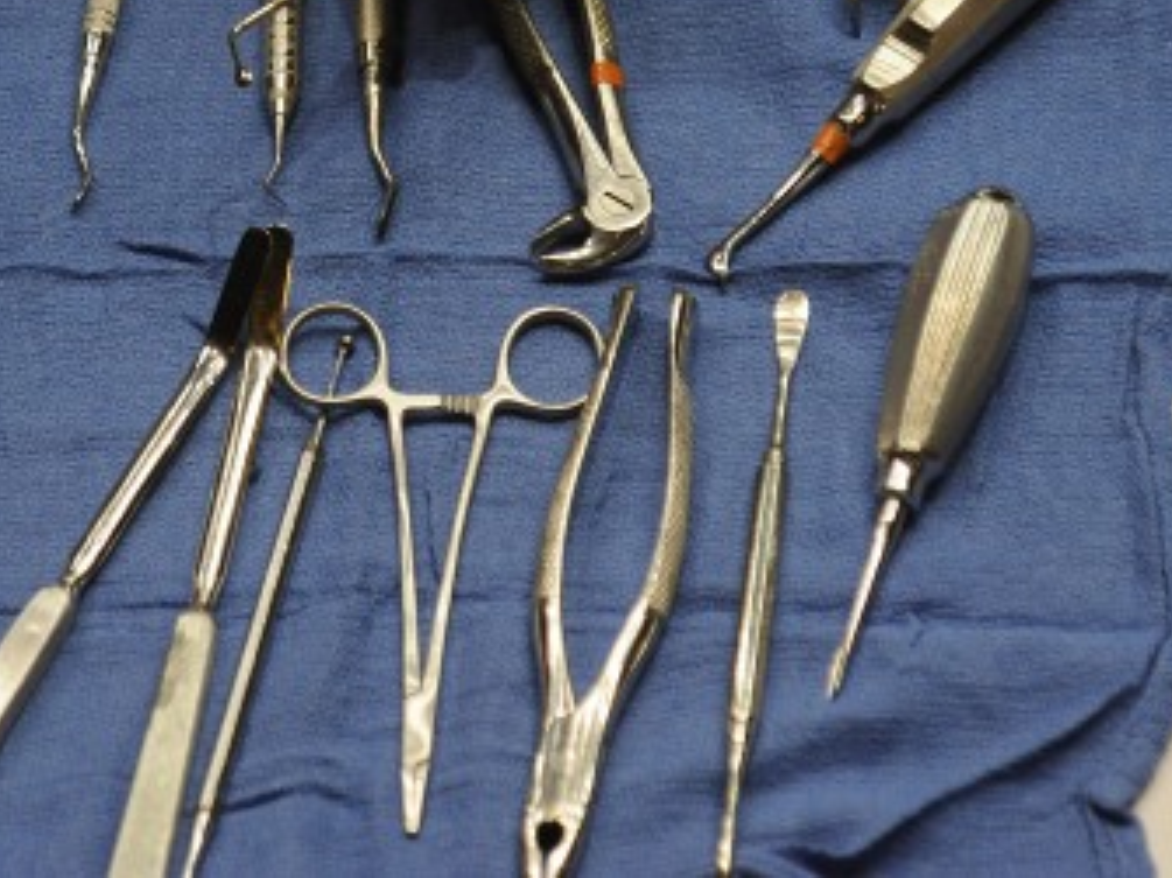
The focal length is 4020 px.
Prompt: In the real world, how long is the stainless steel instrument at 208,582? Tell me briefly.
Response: I'd say 168 mm.

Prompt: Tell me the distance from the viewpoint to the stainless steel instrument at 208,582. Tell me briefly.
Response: Approximately 1055 mm.

